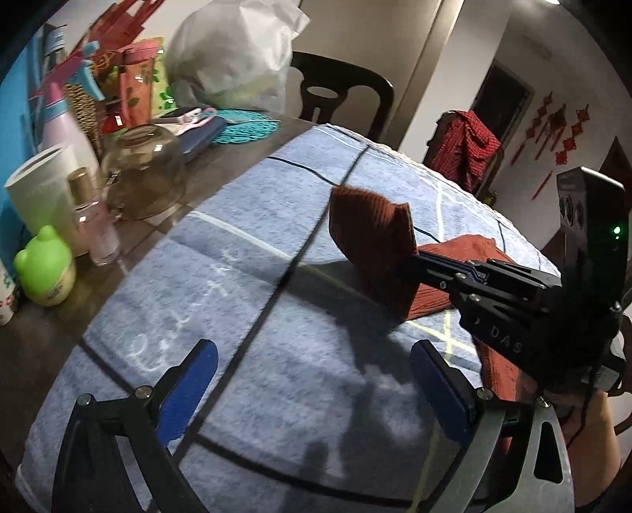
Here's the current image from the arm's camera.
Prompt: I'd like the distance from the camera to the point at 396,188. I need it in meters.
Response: 0.345m.

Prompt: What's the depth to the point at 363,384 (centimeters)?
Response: 15.2cm.

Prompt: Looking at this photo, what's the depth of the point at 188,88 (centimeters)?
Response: 36.0cm.

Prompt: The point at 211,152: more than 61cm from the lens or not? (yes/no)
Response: No.

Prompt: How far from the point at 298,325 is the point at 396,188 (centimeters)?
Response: 28.0cm.

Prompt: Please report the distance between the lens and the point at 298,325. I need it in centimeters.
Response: 16.8cm.

